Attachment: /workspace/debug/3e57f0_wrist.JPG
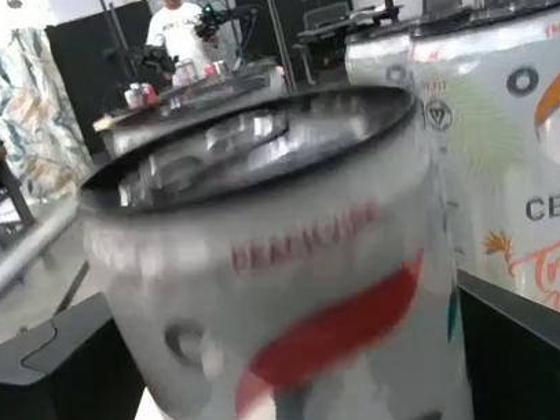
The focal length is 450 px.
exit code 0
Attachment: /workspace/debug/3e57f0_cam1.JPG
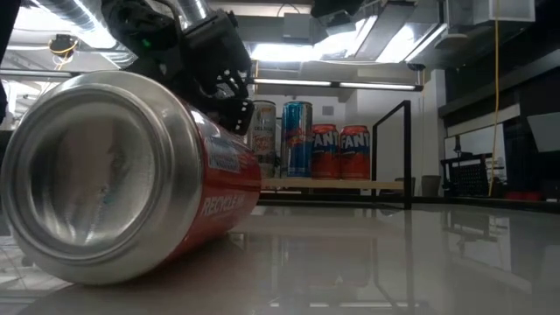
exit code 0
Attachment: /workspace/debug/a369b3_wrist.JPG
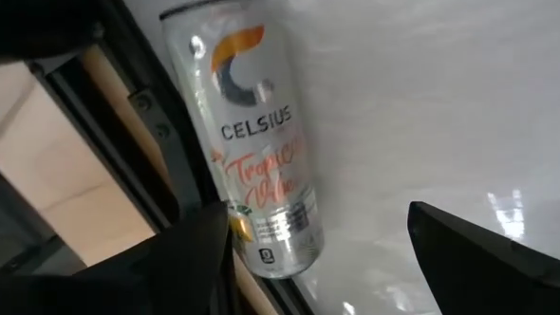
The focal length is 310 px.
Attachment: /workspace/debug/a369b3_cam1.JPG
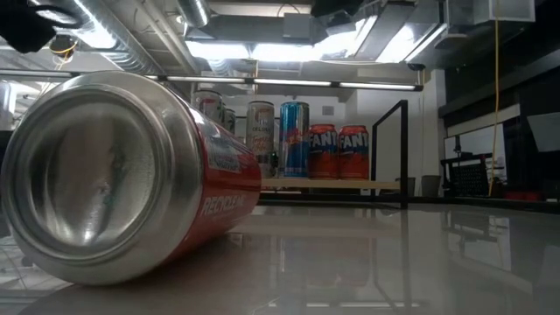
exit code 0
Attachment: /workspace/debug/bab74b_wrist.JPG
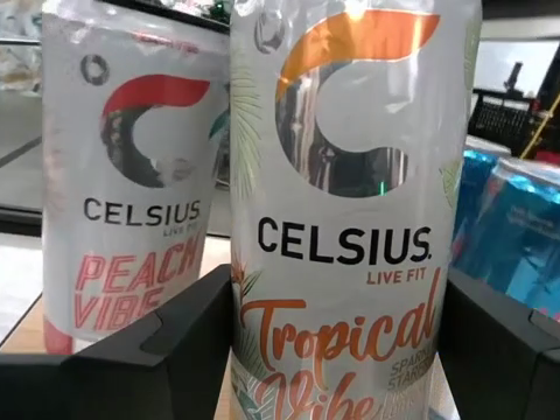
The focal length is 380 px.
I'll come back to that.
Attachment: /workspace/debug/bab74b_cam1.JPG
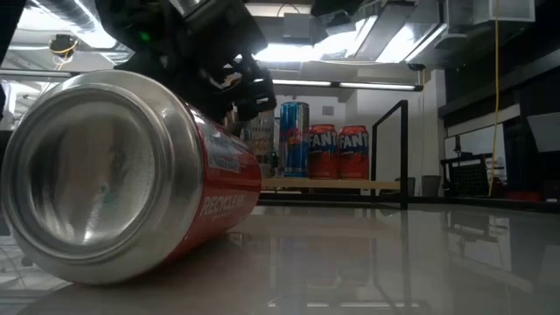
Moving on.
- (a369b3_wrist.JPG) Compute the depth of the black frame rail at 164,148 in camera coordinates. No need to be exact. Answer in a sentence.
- Measured from the camera, the black frame rail at 164,148 is 7 inches away.
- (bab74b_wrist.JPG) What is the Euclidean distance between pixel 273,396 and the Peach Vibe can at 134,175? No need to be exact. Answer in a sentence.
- The distance from pixel 273,396 to the Peach Vibe can at 134,175 is 3 inches.
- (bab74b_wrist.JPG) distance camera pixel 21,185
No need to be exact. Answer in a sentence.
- Relative to the camera, pixel 21,185 sits at a depth of 84 inches.
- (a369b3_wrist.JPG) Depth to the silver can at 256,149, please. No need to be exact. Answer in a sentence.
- The range from the camera to the silver can at 256,149 is 6 inches.
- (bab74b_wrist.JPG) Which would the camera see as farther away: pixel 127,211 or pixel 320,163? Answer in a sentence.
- Of pixel 127,211 and pixel 320,163, the more distant from the viewpoint is pixel 127,211.
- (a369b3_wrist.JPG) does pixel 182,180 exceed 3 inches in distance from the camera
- Yes.
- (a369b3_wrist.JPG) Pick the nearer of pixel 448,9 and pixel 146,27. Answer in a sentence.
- Between pixel 448,9 and pixel 146,27, the one more in the foreground is pixel 448,9.
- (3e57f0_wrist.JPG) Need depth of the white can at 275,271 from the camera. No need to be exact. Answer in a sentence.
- From the look of it, the white can at 275,271 is 2 inches from the camera.
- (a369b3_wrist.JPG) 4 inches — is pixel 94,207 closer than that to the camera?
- No.
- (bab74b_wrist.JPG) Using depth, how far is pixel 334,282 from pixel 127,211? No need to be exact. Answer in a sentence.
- The real-world distance between pixel 334,282 and pixel 127,211 is approximately 3 inches.
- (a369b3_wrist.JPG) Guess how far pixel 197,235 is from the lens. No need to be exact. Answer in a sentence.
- From where the picture was taken, pixel 197,235 is about 3 inches away.
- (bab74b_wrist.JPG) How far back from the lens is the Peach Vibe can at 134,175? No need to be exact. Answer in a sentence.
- The scene depth at the Peach Vibe can at 134,175 is 4 inches.
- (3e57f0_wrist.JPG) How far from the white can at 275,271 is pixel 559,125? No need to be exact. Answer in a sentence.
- The Euclidean distance from pixel 559,125 to the white can at 275,271 measures 5 inches.
